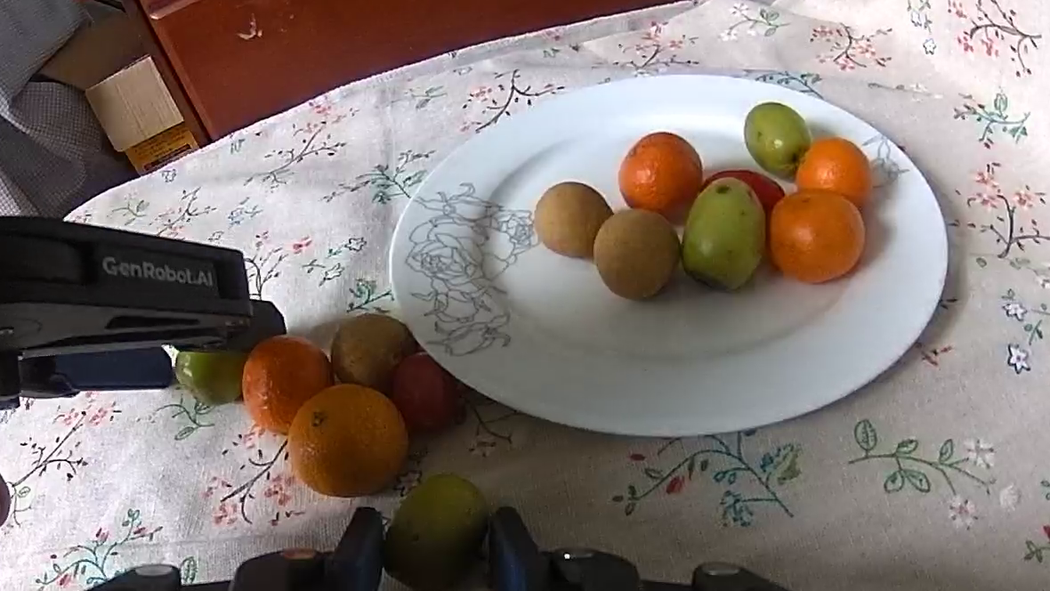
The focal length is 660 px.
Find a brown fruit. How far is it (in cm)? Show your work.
Position in the image: (572, 210)
Edge pixels: (553, 250), (586, 185)
Size in pixels = √((586 - 553)² + (250 - 185)²) = 73 px
Real size ≈ 2.5 cm
Depth = focal length × real size / size in pixels = 660 × 2.5 / 73 = 22.6 cm
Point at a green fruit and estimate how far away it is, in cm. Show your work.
Position in the image: (433, 539)
Edge pixels: (406, 584), (470, 482)
Size in pixels = √((470 - 406)² + (584 - 482)²) = 120 px
Real size ≈ 2.7 cm
Depth = focal length × real size / size in pixels = 660 × 2.7 / 120 = 14.9 cm
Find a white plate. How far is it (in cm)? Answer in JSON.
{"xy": [522, 322], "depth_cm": 21.4}
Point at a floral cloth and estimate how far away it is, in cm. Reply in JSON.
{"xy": [967, 507], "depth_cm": 12.8}
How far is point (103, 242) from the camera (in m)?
0.126
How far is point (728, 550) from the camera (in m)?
0.149
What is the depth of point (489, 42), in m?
0.368
